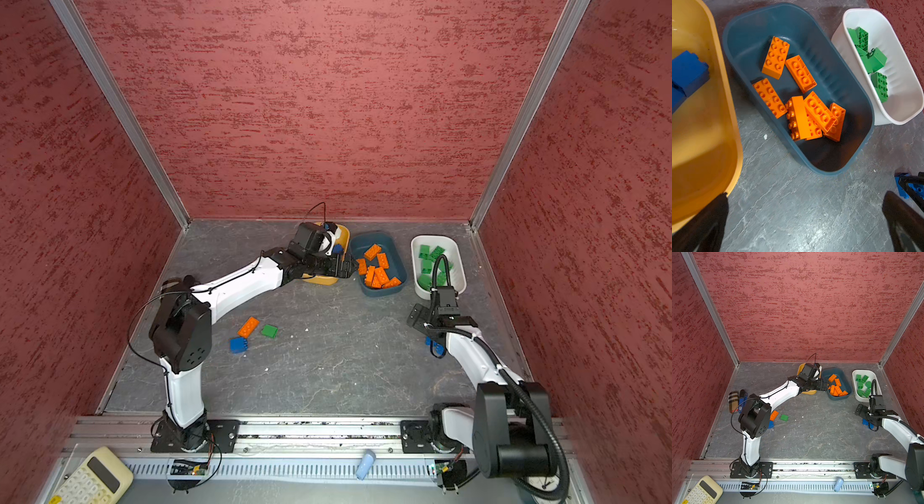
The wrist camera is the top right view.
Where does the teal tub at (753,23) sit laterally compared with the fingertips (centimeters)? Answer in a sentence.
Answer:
My estimate is 7.4 centimetres to the left.
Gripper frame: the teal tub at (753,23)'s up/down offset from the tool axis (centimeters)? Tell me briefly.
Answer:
Around 9.3 centimetres up, I think.
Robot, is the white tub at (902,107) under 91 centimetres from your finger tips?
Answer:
Yes.
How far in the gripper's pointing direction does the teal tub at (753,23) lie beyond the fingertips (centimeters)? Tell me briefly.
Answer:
About 20.3 centimetres along the axis.
